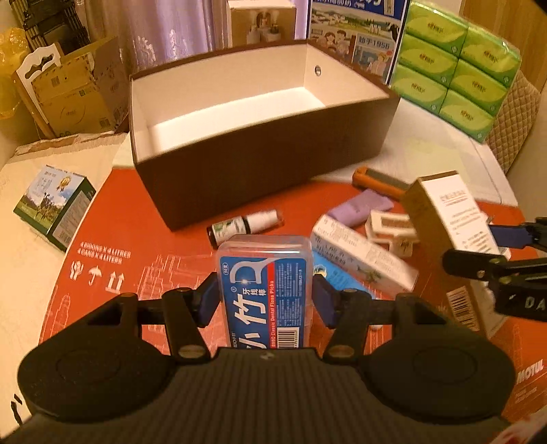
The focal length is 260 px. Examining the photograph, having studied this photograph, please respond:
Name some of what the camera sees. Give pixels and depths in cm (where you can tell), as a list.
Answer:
- clear dental floss pick case [266,287]
- green box [55,205]: 51.3 cm
- small bottle [245,224]: 28.8 cm
- purple cloth [359,206]: 30.0 cm
- open brown storage box [239,164]: 26.5 cm
- white carton [362,255]: 24.6 cm

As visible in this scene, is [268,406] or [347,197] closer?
[268,406]

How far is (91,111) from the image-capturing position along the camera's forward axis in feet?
2.803

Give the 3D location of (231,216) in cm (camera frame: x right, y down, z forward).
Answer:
(-4.5, 0.0, 31.9)

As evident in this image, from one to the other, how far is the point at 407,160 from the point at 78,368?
1.523 ft

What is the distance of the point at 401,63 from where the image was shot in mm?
441

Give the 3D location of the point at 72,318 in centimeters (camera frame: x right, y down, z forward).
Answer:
(-24.1, 12.6, 22.8)

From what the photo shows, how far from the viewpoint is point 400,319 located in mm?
73

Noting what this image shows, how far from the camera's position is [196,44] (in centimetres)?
125.7

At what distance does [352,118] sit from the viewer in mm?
282

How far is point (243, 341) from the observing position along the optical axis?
0.136 m

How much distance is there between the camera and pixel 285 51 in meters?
0.413

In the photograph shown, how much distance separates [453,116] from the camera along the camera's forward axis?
1.436 feet

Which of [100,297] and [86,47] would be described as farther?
[86,47]

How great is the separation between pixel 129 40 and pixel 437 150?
5.817 feet

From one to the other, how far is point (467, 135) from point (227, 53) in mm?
556

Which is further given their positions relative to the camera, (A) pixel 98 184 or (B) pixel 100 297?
(A) pixel 98 184

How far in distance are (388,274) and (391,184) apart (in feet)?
0.487
